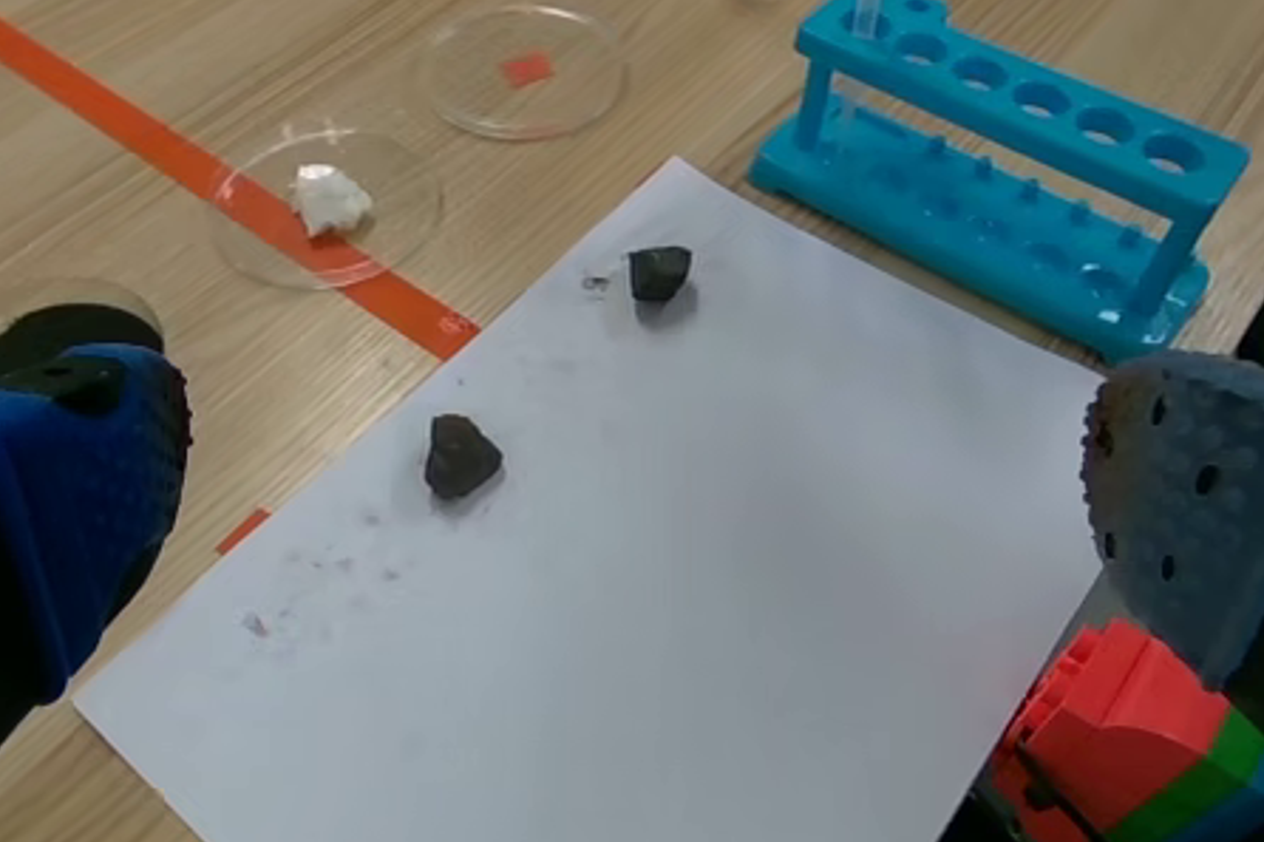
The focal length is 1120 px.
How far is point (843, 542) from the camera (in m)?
0.35
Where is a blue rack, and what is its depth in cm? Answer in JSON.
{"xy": [1115, 287], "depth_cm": 39.3}
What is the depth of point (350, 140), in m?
0.47
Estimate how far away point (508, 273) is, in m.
0.42
